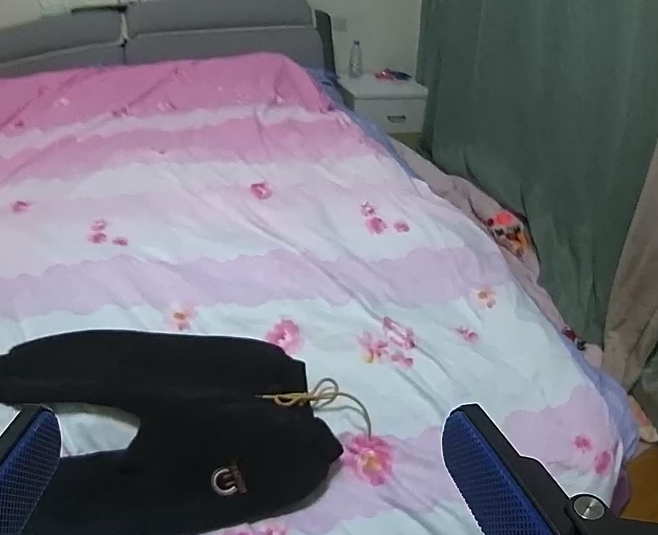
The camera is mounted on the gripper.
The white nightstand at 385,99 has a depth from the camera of 91 in.
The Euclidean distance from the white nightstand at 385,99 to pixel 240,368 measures 78 in.
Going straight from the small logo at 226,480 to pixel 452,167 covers 77 in.
